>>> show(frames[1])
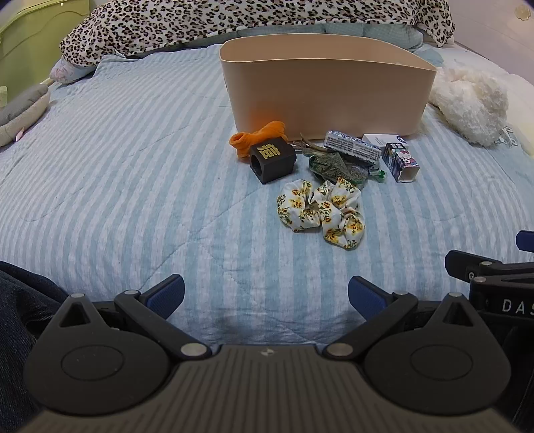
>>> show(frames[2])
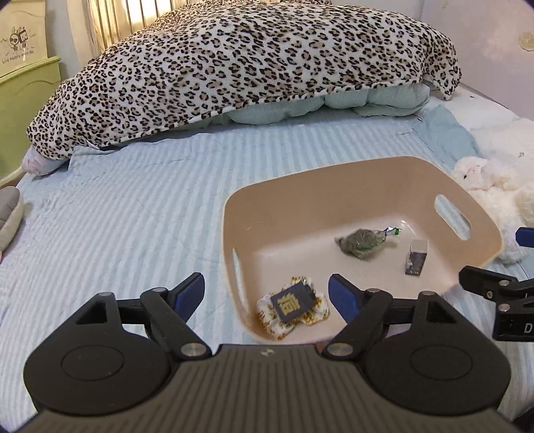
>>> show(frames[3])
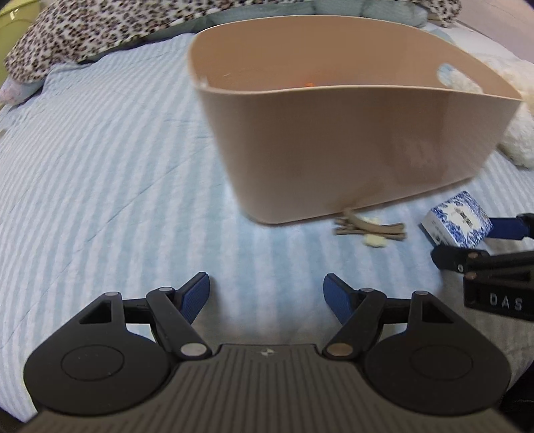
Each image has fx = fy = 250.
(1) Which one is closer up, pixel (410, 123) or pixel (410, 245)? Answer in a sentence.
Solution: Of pixel (410, 123) and pixel (410, 245), the lower depth value goes to pixel (410, 123).
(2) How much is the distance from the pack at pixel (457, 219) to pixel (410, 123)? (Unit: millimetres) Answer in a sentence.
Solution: From the pack at pixel (457, 219) to pixel (410, 123) it is 93 millimetres.
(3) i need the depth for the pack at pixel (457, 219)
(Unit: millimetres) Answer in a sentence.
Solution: The camera is separated from the pack at pixel (457, 219) by 149 millimetres.
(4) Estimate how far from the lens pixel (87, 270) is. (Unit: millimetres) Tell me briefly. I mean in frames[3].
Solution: The range from the camera to pixel (87, 270) is 164 millimetres.
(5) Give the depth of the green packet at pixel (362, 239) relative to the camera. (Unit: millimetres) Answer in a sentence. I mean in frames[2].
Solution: Measured from the camera, the green packet at pixel (362, 239) is 316 millimetres away.
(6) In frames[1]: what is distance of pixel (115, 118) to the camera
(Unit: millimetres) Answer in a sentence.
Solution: Judging by eye, pixel (115, 118) is 380 millimetres from the camera.
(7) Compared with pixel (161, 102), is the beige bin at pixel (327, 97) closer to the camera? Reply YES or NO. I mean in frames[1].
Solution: YES.
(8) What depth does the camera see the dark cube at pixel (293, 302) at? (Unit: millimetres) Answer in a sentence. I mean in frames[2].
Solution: From where the picture was taken, the dark cube at pixel (293, 302) is about 247 millimetres away.
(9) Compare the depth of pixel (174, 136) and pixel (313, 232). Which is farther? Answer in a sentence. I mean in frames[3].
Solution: Of pixel (174, 136) and pixel (313, 232), the one sitting further away is pixel (174, 136).
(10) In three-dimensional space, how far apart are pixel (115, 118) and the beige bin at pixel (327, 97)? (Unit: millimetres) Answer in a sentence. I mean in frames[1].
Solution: As the crow flies, pixel (115, 118) to the beige bin at pixel (327, 97) is 382 millimetres.
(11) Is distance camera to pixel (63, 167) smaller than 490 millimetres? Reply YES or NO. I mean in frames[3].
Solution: YES.
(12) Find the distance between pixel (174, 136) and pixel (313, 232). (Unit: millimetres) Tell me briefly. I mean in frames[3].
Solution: The distance separating pixel (174, 136) and pixel (313, 232) is roughly 181 millimetres.
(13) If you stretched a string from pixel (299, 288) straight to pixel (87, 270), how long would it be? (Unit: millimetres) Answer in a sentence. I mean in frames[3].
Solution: The vector from pixel (299, 288) to pixel (87, 270) has a length of 170 millimetres.
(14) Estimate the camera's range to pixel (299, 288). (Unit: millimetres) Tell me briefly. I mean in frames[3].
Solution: From the lens, pixel (299, 288) is about 159 millimetres away.
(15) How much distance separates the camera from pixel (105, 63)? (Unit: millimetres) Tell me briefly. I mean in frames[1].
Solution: The distance from the camera to pixel (105, 63) is 640 millimetres.
